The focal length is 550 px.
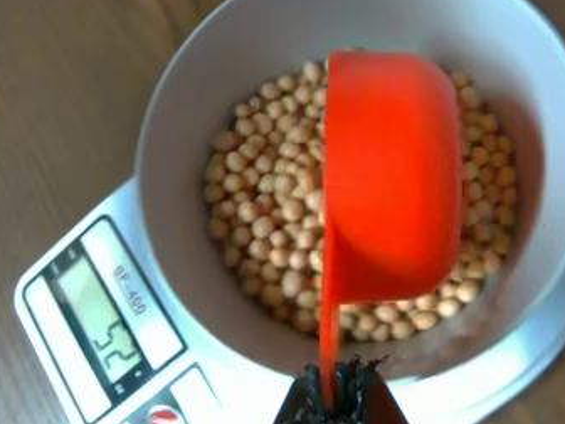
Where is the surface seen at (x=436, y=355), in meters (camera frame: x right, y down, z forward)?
(0.039, 0.036, 0.133)

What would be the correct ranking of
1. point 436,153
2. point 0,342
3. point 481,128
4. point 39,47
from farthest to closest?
point 39,47 > point 0,342 > point 481,128 > point 436,153

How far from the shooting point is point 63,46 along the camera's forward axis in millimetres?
288

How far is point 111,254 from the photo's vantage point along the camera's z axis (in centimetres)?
22.7

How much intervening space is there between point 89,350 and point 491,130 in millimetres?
174

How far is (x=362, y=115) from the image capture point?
12.0cm

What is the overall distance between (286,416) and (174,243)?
84mm

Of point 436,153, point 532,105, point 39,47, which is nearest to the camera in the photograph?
point 436,153

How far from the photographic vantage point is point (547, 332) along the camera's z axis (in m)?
0.159

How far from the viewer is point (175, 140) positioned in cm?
16.7

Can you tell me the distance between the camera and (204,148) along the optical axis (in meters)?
0.177

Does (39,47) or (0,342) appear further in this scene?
(39,47)

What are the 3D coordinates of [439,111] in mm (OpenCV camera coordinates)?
(36, -23, 123)

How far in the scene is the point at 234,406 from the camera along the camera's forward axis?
0.198m

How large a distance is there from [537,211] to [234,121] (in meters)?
0.099

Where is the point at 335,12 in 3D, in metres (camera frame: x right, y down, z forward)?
(0.017, -0.061, 0.169)

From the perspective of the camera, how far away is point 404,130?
0.387 ft

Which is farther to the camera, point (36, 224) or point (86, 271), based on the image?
point (36, 224)

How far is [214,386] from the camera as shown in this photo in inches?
7.94

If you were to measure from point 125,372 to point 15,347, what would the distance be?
7.1 cm

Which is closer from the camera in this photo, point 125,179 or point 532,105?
point 532,105

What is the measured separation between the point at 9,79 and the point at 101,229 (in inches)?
4.64
